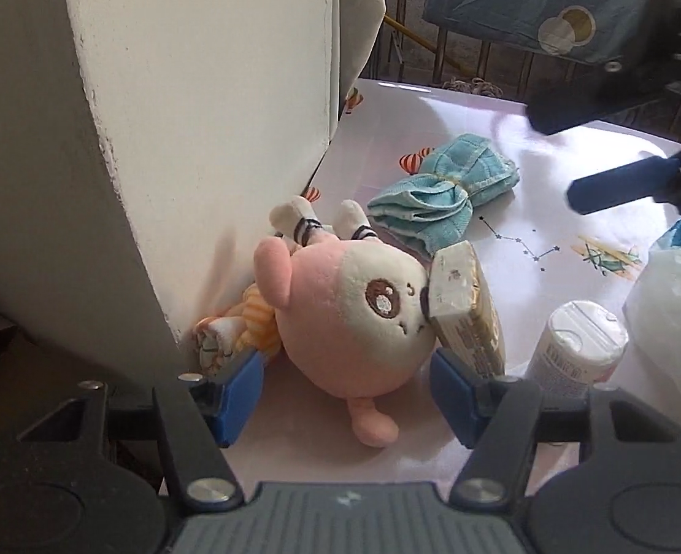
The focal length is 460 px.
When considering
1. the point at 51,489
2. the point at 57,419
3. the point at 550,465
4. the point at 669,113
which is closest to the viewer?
the point at 51,489

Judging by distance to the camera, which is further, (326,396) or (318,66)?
(318,66)

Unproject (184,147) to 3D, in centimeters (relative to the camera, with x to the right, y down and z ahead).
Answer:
(-7.4, -6.0, 20.1)

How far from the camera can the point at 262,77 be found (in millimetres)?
263

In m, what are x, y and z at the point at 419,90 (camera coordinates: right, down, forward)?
(0.098, -0.229, 0.527)

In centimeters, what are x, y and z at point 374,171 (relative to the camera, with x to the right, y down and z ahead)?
(3.2, -9.8, 41.8)

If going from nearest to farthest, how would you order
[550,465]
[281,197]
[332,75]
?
[550,465], [281,197], [332,75]

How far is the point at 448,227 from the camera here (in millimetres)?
334

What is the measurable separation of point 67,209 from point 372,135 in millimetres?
339

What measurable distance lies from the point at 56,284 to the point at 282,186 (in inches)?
7.30

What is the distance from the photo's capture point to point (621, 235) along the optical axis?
0.36 meters

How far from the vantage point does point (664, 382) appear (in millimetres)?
254

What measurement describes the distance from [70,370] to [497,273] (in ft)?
1.12

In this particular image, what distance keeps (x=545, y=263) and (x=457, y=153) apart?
12.2cm

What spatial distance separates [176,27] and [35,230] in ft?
0.43

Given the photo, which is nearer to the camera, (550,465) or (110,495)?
(110,495)

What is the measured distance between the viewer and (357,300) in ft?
0.72

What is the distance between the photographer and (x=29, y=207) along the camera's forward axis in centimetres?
19.2

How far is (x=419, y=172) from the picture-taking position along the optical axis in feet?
1.25

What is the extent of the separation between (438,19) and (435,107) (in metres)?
0.98

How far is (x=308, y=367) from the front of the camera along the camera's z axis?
22.8 centimetres

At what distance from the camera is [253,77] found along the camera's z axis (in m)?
0.25

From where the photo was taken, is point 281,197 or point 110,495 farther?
point 281,197
